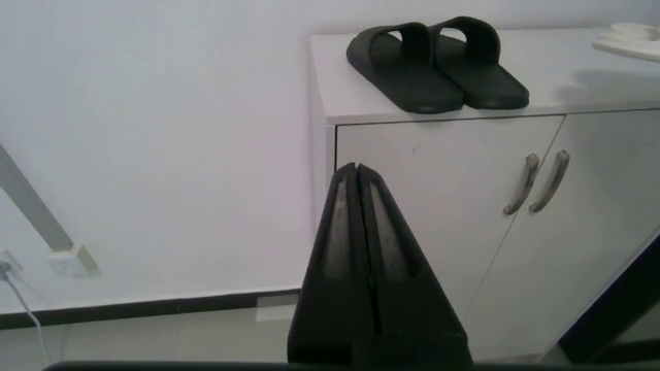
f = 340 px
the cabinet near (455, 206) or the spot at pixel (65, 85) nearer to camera The cabinet near (455, 206).
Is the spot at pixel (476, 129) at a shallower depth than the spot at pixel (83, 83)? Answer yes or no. Yes.
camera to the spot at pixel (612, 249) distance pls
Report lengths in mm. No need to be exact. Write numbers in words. Four hundred thirty-two millimetres.
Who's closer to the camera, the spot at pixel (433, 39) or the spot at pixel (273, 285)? The spot at pixel (433, 39).
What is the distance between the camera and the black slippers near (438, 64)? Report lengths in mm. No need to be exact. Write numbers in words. Three hundred fourteen millimetres.
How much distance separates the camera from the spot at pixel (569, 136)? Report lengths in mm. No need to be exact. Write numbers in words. Three hundred seven millimetres.
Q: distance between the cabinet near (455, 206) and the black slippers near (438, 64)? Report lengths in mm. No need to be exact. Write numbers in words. One hundred forty-two millimetres.
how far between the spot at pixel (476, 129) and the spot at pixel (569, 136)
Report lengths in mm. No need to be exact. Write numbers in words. One hundred two millimetres.
